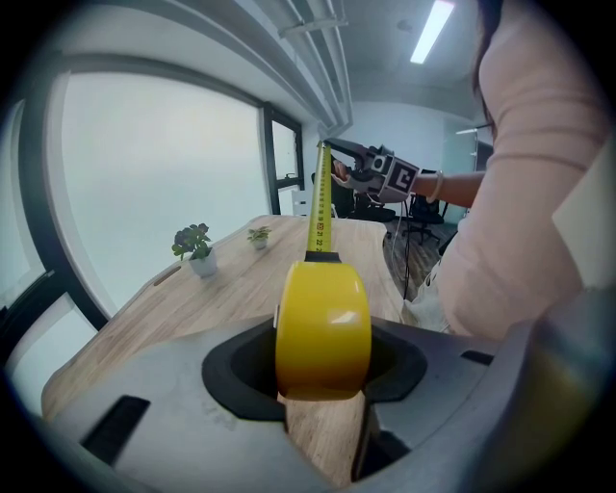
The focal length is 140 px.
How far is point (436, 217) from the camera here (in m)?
1.97

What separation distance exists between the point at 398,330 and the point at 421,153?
11.516ft

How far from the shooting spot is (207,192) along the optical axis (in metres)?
0.86

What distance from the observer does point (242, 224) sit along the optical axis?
4.117 ft

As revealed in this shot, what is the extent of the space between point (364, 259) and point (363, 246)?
3.37 inches

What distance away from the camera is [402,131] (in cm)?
211.5

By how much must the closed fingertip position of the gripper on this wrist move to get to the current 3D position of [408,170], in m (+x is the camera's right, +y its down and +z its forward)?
(0.157, -0.180, 0.094)

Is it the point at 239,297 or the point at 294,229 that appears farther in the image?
the point at 294,229

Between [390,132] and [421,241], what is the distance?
2.18 m

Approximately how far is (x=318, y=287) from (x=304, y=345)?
0.04 metres

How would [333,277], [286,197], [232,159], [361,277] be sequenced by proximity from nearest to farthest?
[333,277] → [361,277] → [232,159] → [286,197]

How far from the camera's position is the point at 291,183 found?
1.99 m

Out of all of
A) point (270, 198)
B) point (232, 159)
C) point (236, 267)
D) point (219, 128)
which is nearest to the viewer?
point (236, 267)

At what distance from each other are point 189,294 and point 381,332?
0.46 m

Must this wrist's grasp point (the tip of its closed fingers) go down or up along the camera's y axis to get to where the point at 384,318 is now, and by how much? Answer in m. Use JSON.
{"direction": "down", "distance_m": 0.095}

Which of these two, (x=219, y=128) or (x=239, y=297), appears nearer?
(x=239, y=297)

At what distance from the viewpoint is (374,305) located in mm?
290

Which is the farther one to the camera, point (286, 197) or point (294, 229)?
point (286, 197)

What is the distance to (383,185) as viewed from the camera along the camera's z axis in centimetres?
22.5

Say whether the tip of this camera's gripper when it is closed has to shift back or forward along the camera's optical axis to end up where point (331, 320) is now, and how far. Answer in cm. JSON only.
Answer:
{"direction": "back", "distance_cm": 3.3}

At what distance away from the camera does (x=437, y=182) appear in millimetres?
209

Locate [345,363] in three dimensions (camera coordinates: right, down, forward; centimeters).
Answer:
(2.0, 7.0, 7.1)

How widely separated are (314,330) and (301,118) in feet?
8.06

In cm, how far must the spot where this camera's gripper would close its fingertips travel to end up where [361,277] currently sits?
29.4

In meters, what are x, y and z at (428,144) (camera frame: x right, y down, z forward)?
(2.302, -1.977, 2.031)

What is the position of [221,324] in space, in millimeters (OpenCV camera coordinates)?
(-186, 164, 251)

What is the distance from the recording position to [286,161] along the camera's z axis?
179.2 centimetres
